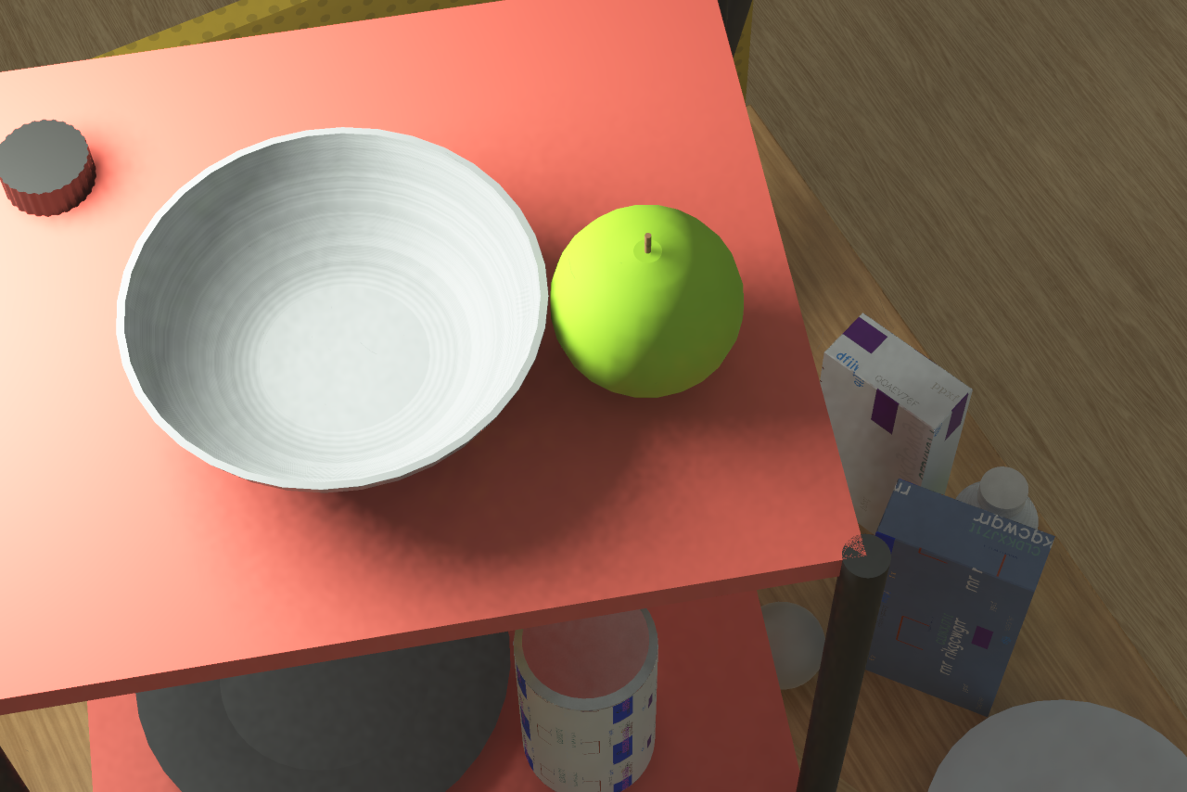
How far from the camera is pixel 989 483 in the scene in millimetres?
1367

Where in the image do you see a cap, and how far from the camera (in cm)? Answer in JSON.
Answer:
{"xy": [46, 168], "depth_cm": 91.3}

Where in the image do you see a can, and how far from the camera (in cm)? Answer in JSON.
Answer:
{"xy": [588, 700], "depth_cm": 98.5}

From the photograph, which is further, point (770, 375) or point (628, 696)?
point (628, 696)

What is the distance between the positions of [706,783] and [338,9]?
58.9 centimetres

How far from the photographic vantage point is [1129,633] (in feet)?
7.050

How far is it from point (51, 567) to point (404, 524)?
0.135 meters

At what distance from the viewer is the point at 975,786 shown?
1394mm

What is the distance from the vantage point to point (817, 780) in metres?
1.015

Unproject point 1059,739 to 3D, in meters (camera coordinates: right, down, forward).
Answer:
(0.299, 0.220, 1.409)

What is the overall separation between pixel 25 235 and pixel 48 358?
0.063 m

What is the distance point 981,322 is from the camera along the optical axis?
7.660 ft

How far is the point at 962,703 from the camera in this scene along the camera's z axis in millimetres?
1429

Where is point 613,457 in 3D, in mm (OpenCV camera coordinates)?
(8, 24, 859)

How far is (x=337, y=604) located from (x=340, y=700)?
29.6 cm

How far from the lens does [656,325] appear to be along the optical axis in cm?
81.9

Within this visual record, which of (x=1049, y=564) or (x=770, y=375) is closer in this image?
(x=770, y=375)

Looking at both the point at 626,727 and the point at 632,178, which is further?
the point at 626,727

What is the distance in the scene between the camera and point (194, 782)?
108.0cm
